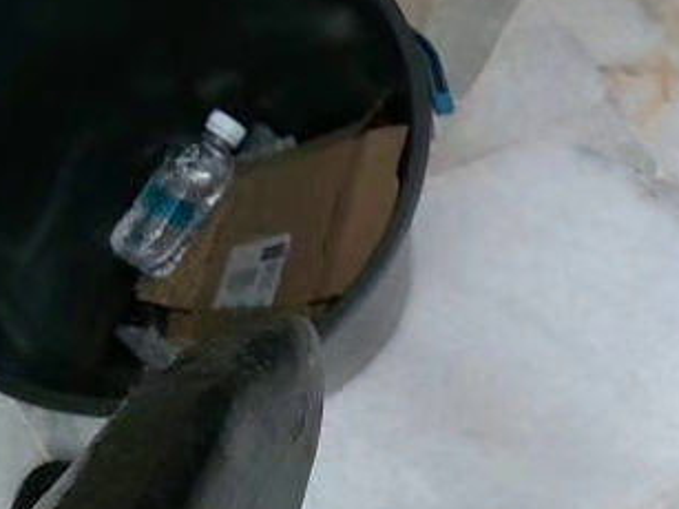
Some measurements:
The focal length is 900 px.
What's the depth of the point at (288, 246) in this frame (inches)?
It's 22.9 in away.
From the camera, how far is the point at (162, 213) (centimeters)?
The camera is 70.3 cm from the point at (162, 213).
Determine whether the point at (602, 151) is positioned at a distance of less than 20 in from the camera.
No
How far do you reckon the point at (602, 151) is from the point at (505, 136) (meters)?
Looks like 0.081 m.
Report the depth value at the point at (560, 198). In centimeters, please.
Estimated at 71.7 cm.
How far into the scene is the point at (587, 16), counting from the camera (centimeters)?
Maybe 74.7 cm.
